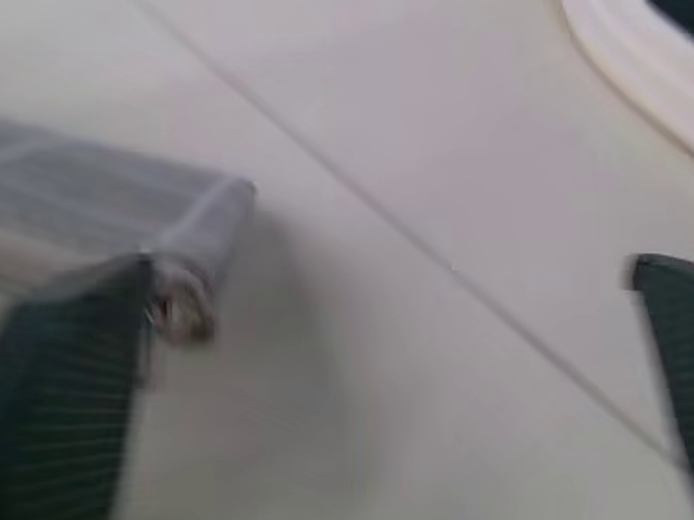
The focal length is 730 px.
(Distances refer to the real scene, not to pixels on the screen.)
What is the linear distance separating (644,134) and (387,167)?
0.118 m

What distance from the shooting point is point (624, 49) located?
307mm

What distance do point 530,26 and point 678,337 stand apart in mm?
283

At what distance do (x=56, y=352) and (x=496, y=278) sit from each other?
0.583ft

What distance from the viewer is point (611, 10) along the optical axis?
0.312 m

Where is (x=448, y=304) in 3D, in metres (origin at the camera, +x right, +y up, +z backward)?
(0.030, -0.013, -0.218)

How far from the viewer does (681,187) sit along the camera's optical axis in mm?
281

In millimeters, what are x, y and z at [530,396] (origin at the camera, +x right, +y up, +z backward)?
(49, -37, -200)

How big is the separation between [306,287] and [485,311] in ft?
0.177

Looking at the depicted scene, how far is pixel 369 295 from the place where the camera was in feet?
0.701

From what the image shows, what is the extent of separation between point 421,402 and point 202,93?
0.141m

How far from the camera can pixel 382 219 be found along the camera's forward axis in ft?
0.778

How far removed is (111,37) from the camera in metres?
0.276

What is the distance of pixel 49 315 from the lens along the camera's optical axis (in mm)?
72

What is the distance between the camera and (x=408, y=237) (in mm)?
234

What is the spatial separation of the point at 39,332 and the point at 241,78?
21.8 cm

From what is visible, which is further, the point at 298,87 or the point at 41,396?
the point at 298,87

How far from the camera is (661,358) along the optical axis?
0.313 ft

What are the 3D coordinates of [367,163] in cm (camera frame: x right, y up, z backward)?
(0.7, 3.4, -25.5)
